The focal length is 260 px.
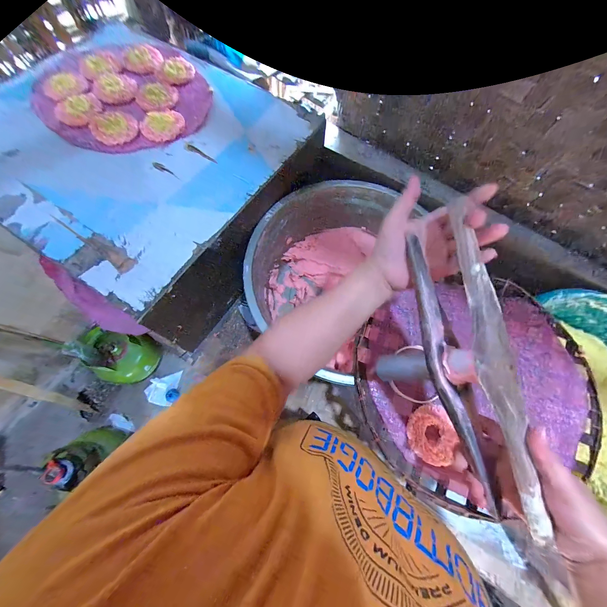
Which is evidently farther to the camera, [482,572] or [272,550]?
[482,572]

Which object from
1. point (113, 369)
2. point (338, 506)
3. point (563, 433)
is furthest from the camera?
point (113, 369)

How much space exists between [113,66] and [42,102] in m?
0.16

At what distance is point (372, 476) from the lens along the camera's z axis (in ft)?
0.88

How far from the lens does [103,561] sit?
0.12 m

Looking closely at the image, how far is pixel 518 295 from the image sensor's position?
0.48 m

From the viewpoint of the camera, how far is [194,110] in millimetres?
504

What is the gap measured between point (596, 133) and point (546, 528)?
2.035 feet

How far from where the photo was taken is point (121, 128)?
472 millimetres

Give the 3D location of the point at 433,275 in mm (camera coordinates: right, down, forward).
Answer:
(155, -34, 310)

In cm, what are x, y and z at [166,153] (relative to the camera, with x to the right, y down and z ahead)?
(-24.5, -26.8, 46.6)

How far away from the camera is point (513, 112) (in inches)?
19.83

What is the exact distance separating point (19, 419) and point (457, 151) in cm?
185.2

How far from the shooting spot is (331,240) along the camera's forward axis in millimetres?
661

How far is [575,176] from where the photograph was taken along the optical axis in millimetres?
518

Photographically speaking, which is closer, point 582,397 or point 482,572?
point 582,397

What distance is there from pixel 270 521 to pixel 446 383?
0.21 m

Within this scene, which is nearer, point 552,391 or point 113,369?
point 552,391

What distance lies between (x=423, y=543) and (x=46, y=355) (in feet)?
4.42

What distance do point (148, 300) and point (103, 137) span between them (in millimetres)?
326

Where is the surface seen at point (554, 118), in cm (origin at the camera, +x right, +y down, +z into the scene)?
(45.7, -33.6, 47.4)

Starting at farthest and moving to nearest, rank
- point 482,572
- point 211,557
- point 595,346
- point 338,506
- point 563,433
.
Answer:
point 595,346
point 482,572
point 563,433
point 338,506
point 211,557

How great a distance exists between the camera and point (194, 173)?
45.6 centimetres
